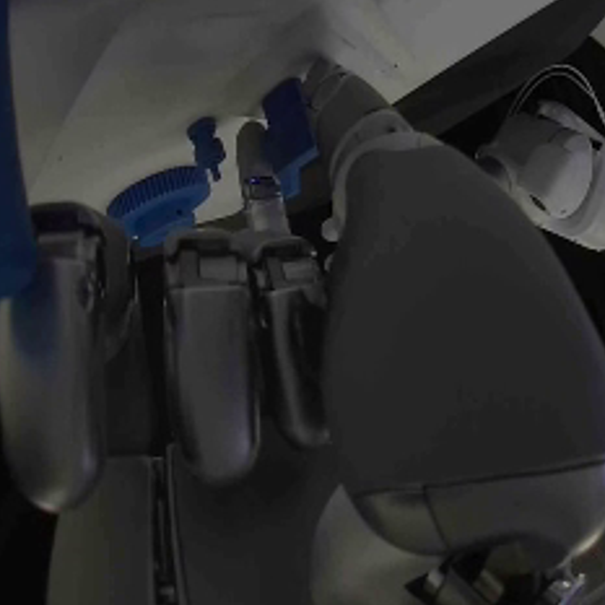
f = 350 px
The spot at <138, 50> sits 3.2 in from the camera.
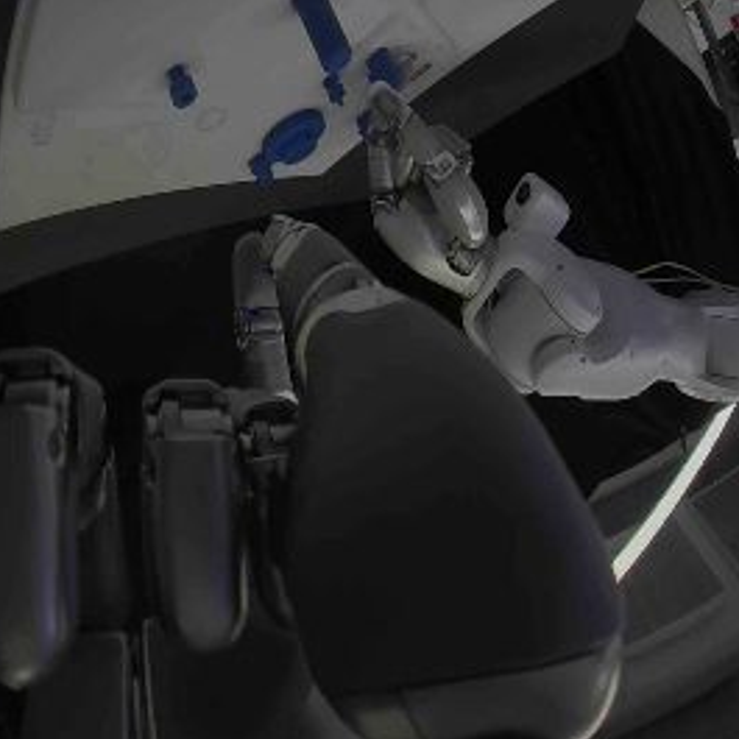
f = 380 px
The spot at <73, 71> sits 4.1 in from the camera.
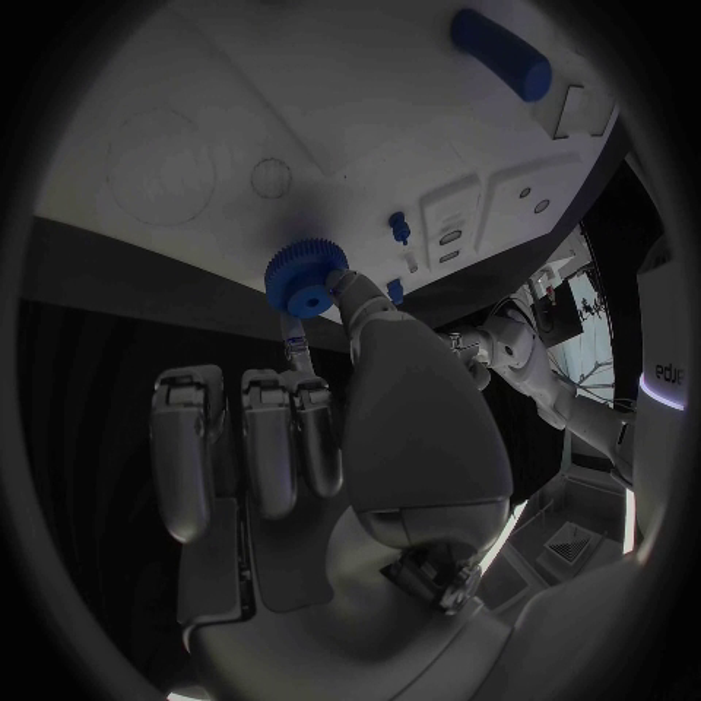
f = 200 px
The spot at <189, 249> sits 4.2 in from the camera.
